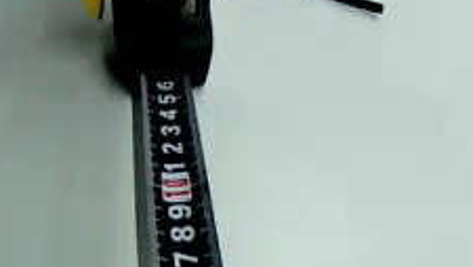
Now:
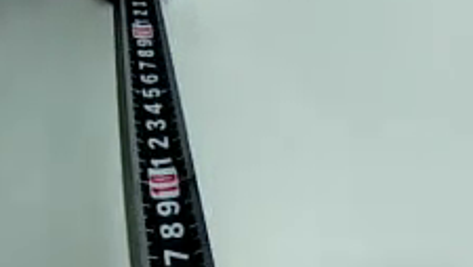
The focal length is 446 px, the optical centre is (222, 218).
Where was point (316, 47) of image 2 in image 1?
[384, 175]
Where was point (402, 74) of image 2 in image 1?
out of view
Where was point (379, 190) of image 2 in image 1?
out of view
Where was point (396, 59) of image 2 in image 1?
[472, 192]
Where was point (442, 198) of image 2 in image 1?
out of view
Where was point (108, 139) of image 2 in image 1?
out of view
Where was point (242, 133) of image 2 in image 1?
out of view
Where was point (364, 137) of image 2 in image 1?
out of view
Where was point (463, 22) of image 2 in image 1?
out of view
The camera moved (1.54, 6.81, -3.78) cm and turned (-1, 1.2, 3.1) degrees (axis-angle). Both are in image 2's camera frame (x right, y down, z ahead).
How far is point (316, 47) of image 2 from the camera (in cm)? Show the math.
Same point in image 1: (384, 175)
Lens distortion: too large to triangulate
Estimated depth ≈ 22.8 cm
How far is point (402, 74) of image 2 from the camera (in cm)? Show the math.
Same point in image 1: out of view, so can't triangulate
Estimated depth ≈ 22.1 cm
